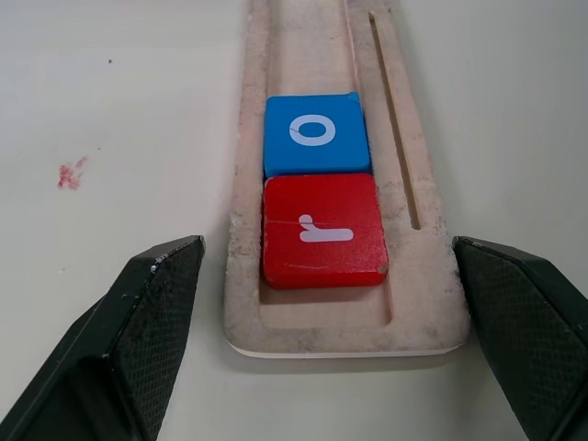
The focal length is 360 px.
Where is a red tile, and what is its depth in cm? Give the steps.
Location: (323, 233)
Opposite edges: (263, 233), (381, 228)
Apparent span = √((381 − 263)² + (233 − 228)²) = 118 px
True span ≈ 2.9 cm
Distance = focal length × true span ÷ apparent span = 360 × 2.9 ÷ 118 = 8.8 cm
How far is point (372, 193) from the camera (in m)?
0.096
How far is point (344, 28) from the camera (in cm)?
14.0
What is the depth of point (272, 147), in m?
0.104
